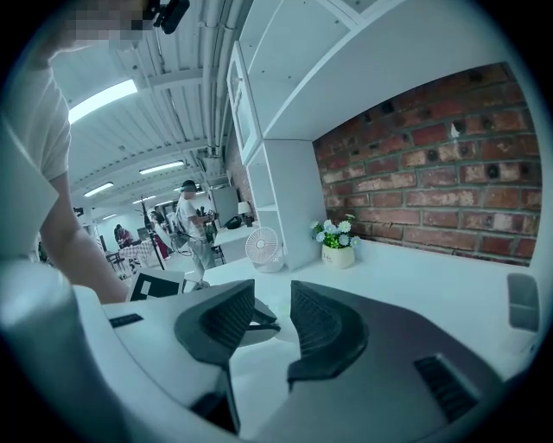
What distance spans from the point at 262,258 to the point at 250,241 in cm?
9.0

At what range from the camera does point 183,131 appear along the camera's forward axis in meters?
2.180

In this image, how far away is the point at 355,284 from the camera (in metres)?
0.334

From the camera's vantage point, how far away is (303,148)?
0.492 m

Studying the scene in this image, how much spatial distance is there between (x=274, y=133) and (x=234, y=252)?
1162 millimetres

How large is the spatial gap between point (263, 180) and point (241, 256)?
2.913 ft

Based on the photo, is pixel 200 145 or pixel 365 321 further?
pixel 200 145

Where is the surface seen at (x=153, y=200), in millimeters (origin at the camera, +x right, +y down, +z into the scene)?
(-4067, -605, 3435)

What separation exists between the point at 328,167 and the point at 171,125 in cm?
302.5

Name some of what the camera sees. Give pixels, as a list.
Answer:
- person (191, 229)

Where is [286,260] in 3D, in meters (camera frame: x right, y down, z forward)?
(0.047, 0.170, 0.505)

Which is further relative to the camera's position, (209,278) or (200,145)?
(200,145)

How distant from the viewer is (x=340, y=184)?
532mm

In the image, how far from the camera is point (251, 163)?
0.644 metres

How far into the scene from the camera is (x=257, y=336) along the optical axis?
0.136 meters

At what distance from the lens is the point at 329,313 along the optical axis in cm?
6.2

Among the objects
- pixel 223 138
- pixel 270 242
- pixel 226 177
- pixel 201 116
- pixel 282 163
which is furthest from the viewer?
pixel 226 177

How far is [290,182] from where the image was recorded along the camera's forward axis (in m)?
0.473
